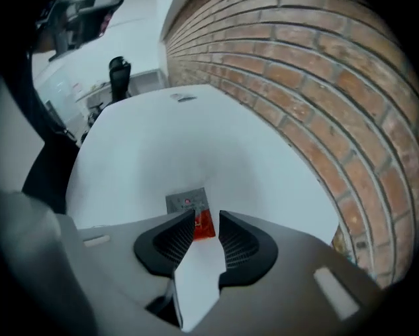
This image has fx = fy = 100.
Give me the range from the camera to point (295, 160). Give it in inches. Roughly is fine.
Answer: It's roughly 8in from the lens.
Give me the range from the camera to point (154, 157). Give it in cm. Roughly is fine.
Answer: 19cm or so.
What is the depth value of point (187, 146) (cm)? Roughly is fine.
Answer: Depth: 21cm.
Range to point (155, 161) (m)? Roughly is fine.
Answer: I'd say 0.18m.
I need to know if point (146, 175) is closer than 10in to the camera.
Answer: Yes.
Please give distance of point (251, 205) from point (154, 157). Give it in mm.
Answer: Straight line: 201mm.
